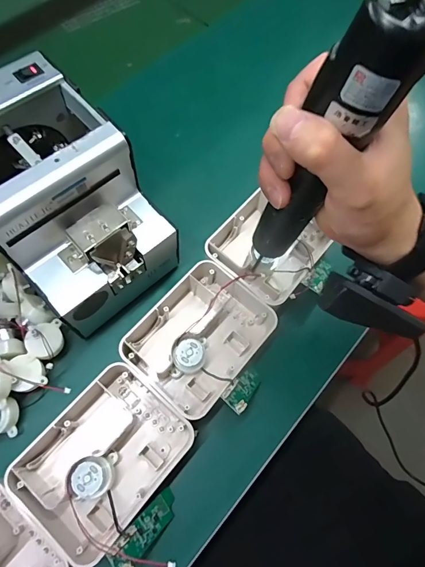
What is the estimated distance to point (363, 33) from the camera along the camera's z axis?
0.15 m

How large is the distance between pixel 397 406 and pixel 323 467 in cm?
41.2

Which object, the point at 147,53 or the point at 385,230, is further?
the point at 147,53

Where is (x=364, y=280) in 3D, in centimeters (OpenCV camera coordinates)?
(10.3, -0.2, 24.5)

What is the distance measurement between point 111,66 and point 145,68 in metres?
0.05

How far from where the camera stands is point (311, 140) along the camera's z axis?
6.95 inches

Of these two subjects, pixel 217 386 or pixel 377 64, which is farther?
pixel 217 386

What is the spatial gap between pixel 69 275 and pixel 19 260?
0.134 ft

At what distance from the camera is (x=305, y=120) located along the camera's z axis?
181 millimetres

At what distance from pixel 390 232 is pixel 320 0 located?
67.1 centimetres

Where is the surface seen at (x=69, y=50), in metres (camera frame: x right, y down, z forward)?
(-0.222, -0.363, 0.565)

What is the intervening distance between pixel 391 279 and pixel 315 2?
68.3 centimetres

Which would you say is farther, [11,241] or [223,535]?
[223,535]

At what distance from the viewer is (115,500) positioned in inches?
12.22

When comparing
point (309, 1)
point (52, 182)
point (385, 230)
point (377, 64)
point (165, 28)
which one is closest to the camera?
point (377, 64)

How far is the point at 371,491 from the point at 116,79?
70.0 cm

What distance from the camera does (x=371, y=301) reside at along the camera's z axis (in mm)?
244

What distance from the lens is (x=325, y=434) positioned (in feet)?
1.55

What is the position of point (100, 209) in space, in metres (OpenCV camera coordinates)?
(-0.092, -0.061, 0.300)

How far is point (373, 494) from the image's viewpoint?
0.44m

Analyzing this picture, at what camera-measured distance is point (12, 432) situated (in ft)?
1.05

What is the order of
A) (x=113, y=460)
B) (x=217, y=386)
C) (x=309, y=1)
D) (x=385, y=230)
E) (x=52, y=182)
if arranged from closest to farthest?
1. (x=385, y=230)
2. (x=52, y=182)
3. (x=113, y=460)
4. (x=217, y=386)
5. (x=309, y=1)

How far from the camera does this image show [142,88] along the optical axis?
0.61m
